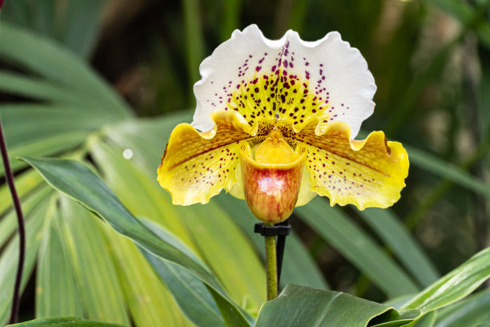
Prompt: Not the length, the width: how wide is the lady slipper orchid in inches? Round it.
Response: 4

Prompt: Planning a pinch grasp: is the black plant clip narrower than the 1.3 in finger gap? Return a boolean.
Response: true

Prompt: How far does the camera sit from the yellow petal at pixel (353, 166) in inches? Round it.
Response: 13

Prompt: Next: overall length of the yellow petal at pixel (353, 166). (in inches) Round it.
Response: 2

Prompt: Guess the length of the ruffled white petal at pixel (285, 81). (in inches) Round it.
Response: 3

